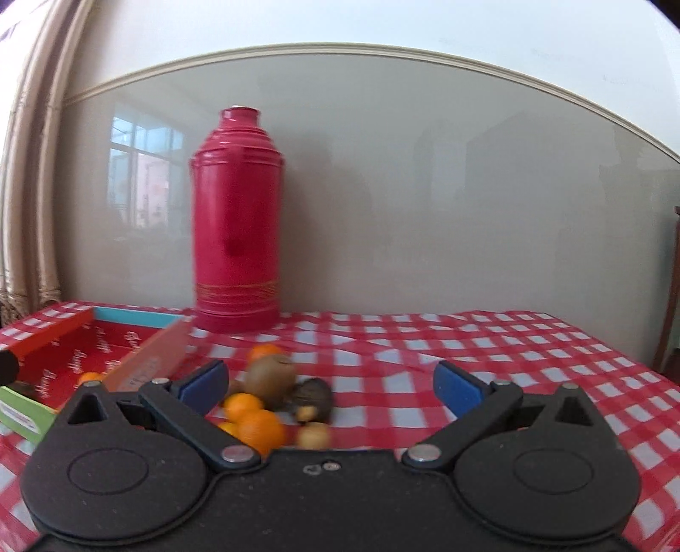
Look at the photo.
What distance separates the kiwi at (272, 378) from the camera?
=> 264 mm
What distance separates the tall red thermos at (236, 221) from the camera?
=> 417 mm
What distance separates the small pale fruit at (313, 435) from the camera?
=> 220 mm
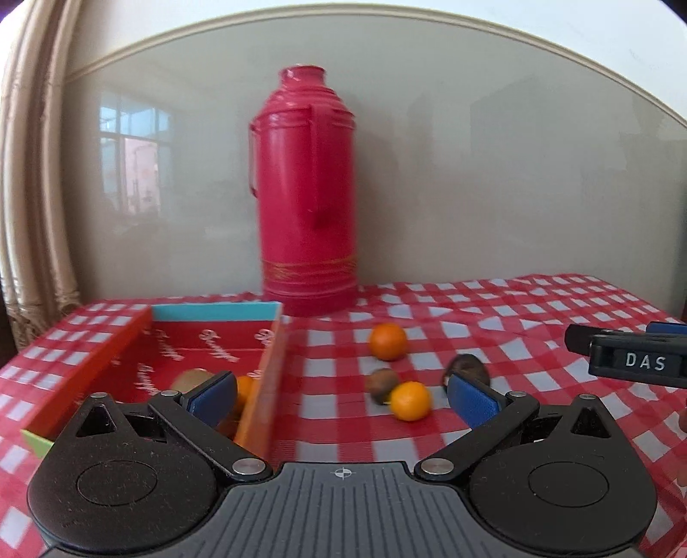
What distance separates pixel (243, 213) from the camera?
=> 535 mm
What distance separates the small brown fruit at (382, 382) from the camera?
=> 253 mm
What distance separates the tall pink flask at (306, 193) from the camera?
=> 381 mm
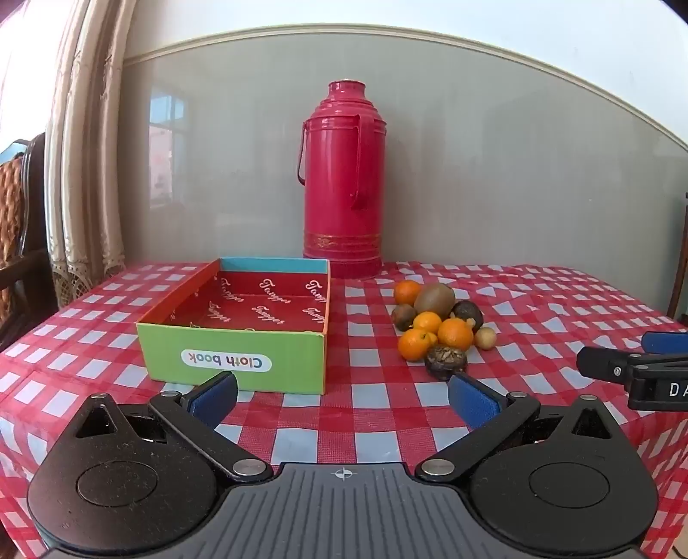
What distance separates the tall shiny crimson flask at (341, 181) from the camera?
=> 495 mm
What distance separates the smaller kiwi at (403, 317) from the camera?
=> 364 mm
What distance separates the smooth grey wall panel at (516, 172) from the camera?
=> 635 mm
